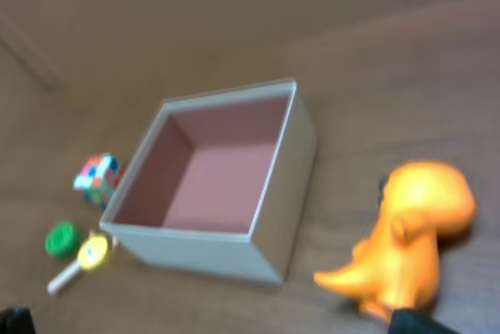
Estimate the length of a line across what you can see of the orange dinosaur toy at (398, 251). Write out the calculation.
True size ~ 13.7 cm
Edges: (360, 303), (459, 172)
Apparent size = sqrt((459 - 360)**2 + (303 - 172)**2) = 164 px
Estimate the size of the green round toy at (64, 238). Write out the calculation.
True size ~ 5.5 cm
Edges: (49, 254), (76, 228)
Apparent size = sqrt((76 - 49)**2 + (254 - 228)**2) = 37 px
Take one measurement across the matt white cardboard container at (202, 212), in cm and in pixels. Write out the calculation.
True size ~ 21.0 cm
Edges: (137, 152), (305, 193)
Apparent size = sqrt((305 - 137)**2 + (193 - 152)**2) = 173 px
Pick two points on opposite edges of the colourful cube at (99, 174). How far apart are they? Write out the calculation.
True size ~ 7.9 cm
Edges: (87, 199), (109, 154)
Apparent size = sqrt((109 - 87)**2 + (199 - 154)**2) = 50 px
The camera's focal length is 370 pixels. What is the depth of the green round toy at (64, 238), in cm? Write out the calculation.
Depth = focal length * true size / apparent size = 370 * 5.5 / 37 = 55.0 cm
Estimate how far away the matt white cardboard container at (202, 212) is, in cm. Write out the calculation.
Depth = focal length * true size / apparent size = 370 * 21.0 / 173 = 44.9 cm
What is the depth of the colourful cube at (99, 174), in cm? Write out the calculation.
Depth = focal length * true size / apparent size = 370 * 7.9 / 50 = 58.5 cm
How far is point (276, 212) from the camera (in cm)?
35.2
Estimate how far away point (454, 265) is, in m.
0.309
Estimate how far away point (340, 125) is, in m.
0.461
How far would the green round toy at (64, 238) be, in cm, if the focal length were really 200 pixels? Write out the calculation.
Depth = focal length * true size / apparent size = 200 * 5.5 / 37 = 29.7 cm
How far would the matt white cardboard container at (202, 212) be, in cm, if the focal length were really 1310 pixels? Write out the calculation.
Depth = focal length * true size / apparent size = 1310 * 21.0 / 173 = 159.0 cm
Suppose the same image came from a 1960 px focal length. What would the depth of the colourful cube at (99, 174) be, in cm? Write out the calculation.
Depth = focal length * true size / apparent size = 1960 * 7.9 / 50 = 309.7 cm
